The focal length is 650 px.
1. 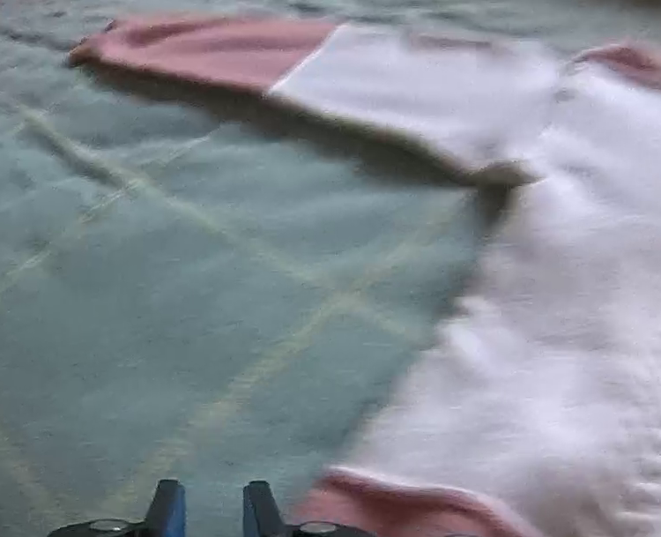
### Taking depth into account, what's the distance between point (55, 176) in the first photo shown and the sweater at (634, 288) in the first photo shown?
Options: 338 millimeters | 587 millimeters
338 millimeters

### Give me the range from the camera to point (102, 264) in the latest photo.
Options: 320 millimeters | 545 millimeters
320 millimeters

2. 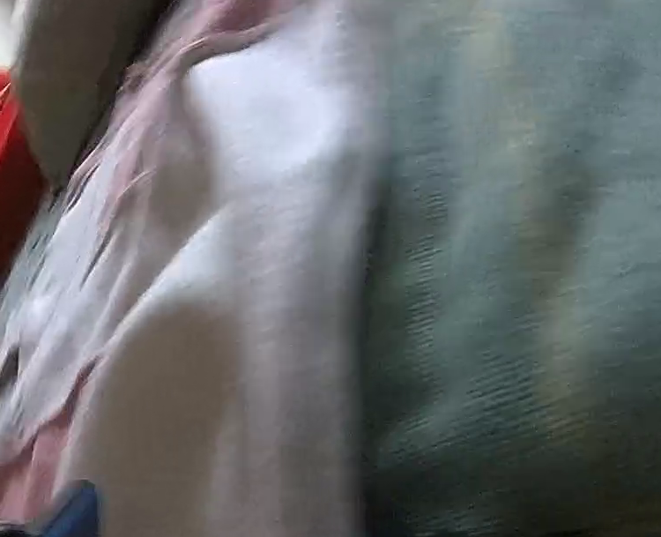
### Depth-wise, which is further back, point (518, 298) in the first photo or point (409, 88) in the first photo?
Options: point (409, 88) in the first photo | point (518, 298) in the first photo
point (409, 88) in the first photo

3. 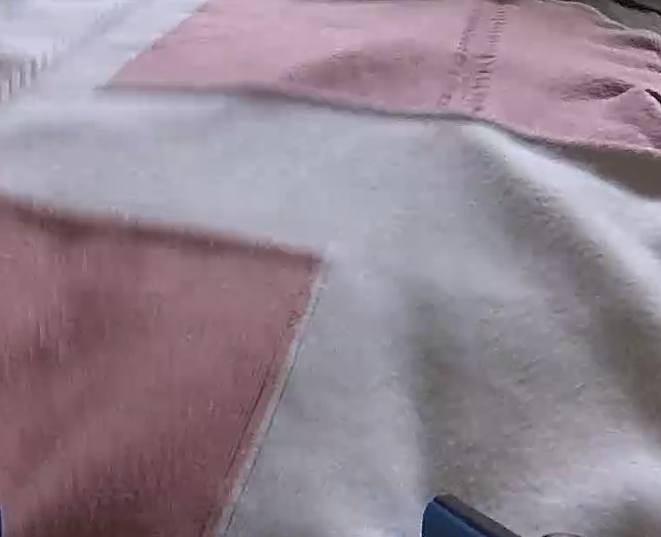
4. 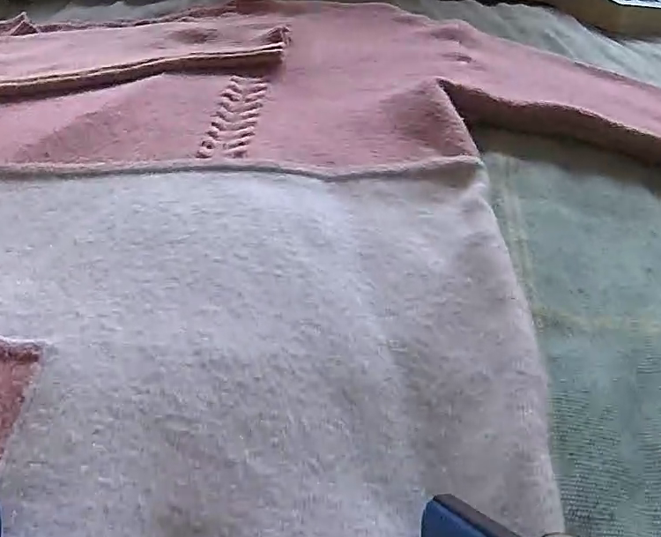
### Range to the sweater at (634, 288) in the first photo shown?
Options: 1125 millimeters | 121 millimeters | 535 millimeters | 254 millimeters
254 millimeters

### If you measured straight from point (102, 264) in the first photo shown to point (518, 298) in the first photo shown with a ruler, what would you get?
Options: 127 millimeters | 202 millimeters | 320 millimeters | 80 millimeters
202 millimeters

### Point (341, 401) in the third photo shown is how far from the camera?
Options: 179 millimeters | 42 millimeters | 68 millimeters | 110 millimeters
179 millimeters

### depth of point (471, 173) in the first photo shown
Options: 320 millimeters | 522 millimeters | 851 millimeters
320 millimeters

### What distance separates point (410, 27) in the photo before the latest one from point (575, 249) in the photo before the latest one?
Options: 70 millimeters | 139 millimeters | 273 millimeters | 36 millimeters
273 millimeters

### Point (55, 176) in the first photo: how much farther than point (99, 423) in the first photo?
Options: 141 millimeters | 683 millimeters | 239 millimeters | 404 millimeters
141 millimeters

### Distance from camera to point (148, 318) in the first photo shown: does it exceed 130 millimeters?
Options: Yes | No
Yes

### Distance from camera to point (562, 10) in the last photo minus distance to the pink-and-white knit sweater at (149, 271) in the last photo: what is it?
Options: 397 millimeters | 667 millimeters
397 millimeters

